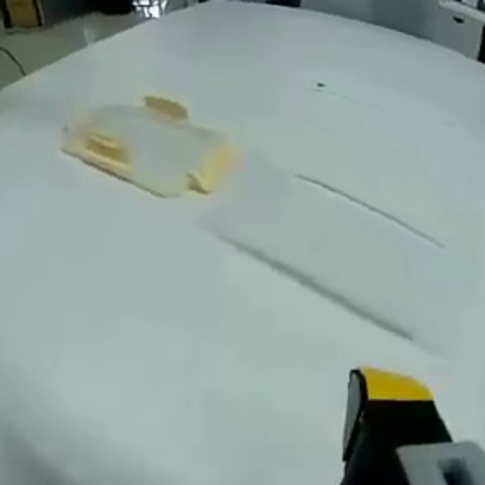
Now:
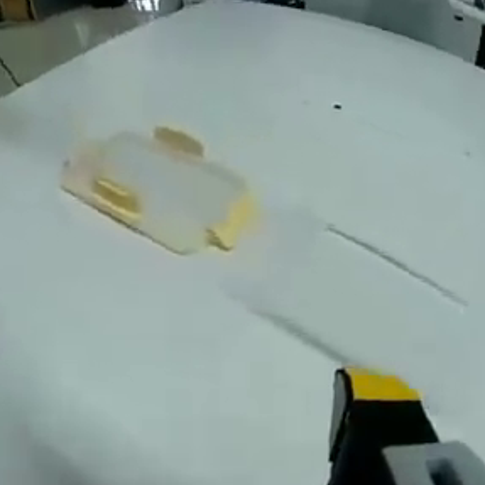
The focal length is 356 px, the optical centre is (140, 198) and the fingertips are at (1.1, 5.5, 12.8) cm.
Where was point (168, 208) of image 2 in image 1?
[153, 159]
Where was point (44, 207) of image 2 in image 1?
[41, 164]
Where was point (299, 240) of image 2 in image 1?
[275, 186]
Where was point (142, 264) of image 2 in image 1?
[127, 204]
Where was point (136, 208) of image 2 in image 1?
[123, 159]
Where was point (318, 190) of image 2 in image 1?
[296, 149]
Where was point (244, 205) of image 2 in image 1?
[222, 156]
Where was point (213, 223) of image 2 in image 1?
[194, 172]
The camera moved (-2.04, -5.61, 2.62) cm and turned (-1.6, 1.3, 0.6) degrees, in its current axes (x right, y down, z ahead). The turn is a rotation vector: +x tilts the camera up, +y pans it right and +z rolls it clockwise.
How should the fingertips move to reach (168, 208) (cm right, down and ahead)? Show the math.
In image 1: (153, 159)
Lens distortion: small
Corrected for the turn = (153, 159) rotated by (1.6, -1.3, -0.6) degrees = (144, 149)
Parallax in y = 149 - 208 = -59 px
Pixels from centre = 149 - 198 = -49 px
Depth = (focal length * move down - pixels from centre * move ahead) / parallax = (356 * (-5.61) - (-49) * 2.62) / (-59) = (-1997.16 - (-128.38)) / (-59) = -1868.78 / (-59) = 31.7 cm
Right of the camera = (x - centre x) * depth / focal length = (168 - 140) * 31.7 / 356 = 2.5 cm
Down from the camera = (y - centre y) * depth / focal length = (208 - 198) * 31.7 / 356 = 0.9 cm
From the fingertips = (right, down, depth) - fingertips = (2.5, 0.9, 31.7) - (1.1, 5.5, 12.8) = (1.4, -4.6, 18.9) cm
Would closing now pinch that exact spot? no
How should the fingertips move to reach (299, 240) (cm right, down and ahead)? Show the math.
In image 1: (275, 186)
Lens distortion: too large to triangulate
Estimated depth ≈ 28.0 cm
Right of the camera ≈ 13.6 cm
Down from the camera ≈ 3.6 cm
From the fingertips = (right, down, depth) - fingertips = (13.6, 3.6, 28.0) - (1.1, 5.5, 12.8) = (12.5, -1.9, 15.2) cm
Would closing now pinch that exact spot? no
